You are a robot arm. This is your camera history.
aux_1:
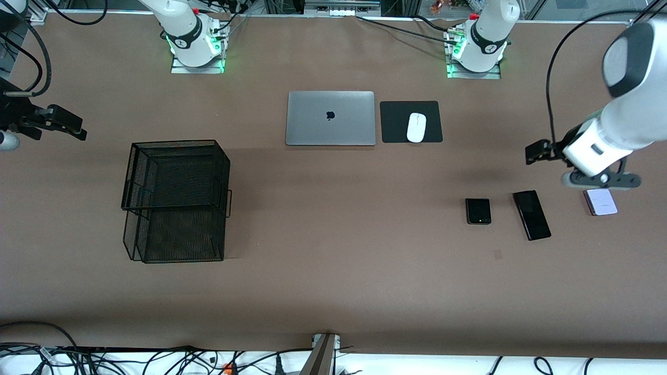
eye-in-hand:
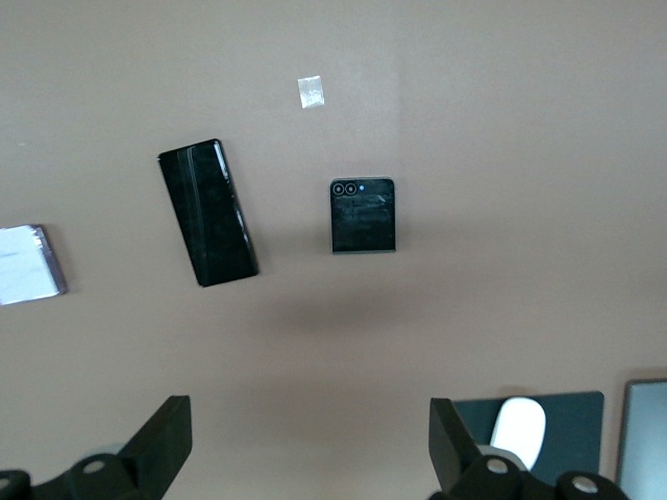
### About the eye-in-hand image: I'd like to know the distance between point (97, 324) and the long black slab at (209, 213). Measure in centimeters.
20.3 cm

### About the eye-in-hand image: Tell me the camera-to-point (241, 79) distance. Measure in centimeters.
42.1 cm

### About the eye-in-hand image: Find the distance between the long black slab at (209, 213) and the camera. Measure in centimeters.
44.9 cm

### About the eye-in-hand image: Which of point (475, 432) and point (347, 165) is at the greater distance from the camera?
point (475, 432)

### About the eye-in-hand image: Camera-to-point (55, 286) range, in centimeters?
46.5 cm

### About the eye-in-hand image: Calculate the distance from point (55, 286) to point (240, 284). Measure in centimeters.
21.4 cm

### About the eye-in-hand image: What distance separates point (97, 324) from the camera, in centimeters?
48.9 cm

